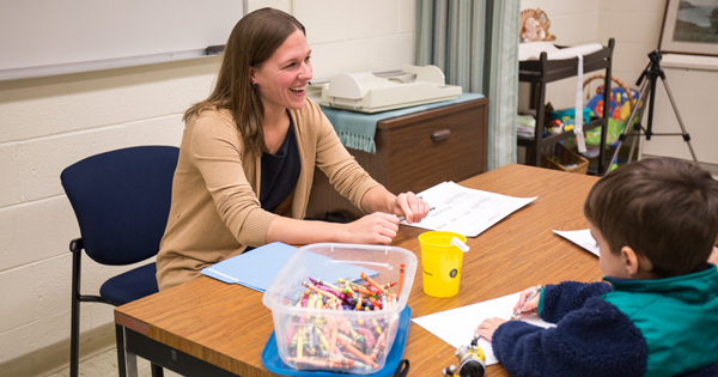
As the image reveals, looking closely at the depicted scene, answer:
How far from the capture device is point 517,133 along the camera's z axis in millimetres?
3377

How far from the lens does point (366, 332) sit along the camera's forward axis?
2.84ft

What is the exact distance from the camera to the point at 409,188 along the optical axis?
8.91ft

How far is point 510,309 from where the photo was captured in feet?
3.59

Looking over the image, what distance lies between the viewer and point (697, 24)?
4.46 metres

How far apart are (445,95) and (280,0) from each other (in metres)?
0.82

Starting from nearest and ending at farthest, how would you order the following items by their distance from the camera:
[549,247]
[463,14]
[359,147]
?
[549,247] → [359,147] → [463,14]

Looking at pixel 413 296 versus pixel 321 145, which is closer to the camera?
pixel 413 296

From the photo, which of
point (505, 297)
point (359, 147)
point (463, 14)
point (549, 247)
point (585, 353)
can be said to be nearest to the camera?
point (585, 353)

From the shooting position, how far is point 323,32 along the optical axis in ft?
9.52

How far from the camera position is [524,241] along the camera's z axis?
4.68 ft

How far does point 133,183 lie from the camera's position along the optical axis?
192 centimetres

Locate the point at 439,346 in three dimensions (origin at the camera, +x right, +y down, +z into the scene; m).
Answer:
(0.12, 0.24, 0.97)

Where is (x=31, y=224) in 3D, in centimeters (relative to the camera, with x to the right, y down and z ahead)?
(-108, 12, 211)

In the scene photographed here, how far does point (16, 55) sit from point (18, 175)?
1.24ft

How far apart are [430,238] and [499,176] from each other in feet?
2.60

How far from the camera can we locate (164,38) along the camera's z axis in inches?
91.0

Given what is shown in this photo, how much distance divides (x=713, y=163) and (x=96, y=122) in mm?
4040

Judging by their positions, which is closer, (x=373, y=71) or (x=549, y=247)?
(x=549, y=247)

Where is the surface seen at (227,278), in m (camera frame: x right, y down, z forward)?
(-0.25, 0.17, 1.22)

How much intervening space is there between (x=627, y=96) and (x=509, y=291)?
3590mm

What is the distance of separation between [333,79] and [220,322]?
1.76 m
